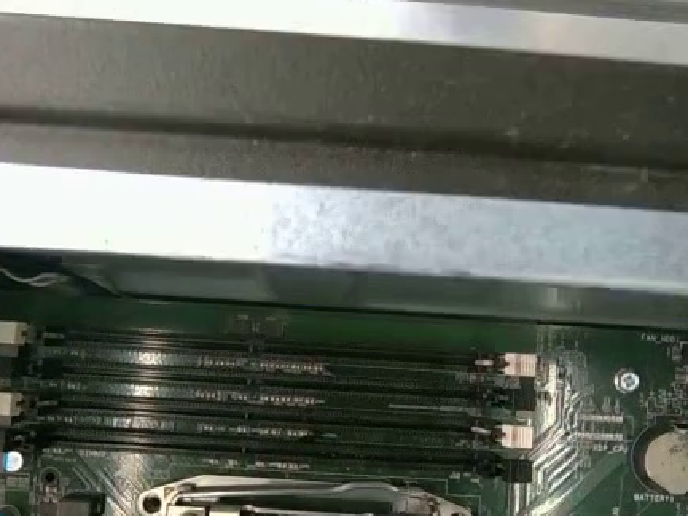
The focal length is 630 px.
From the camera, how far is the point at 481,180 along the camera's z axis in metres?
0.052

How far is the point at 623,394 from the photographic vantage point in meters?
0.198

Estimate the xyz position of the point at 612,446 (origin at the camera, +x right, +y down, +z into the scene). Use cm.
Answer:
(8.5, 6.0, 19.5)

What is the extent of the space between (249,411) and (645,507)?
0.420ft

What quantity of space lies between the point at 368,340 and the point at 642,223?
148 mm

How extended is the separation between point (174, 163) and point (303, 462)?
0.155 m

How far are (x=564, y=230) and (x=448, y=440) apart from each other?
15.2cm

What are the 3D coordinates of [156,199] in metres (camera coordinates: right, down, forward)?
(-0.015, -0.005, 0.050)

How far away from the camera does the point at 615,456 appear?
195 millimetres

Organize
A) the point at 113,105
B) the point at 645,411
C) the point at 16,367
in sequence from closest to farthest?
the point at 113,105, the point at 16,367, the point at 645,411

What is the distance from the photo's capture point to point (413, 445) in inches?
7.52

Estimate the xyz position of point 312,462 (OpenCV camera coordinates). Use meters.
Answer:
(-0.010, 0.063, 0.189)

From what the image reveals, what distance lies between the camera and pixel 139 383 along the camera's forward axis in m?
0.191

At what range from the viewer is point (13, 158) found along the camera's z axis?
50mm

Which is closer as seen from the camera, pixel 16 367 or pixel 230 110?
pixel 230 110

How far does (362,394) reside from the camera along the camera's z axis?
0.633 ft

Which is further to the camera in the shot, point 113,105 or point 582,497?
point 582,497

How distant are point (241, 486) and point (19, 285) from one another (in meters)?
0.090

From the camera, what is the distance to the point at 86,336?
0.191m

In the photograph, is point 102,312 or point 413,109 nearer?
point 413,109

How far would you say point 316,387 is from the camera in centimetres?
19.3

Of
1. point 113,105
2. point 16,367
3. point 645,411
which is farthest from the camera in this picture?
point 645,411

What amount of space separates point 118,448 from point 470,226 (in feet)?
0.554
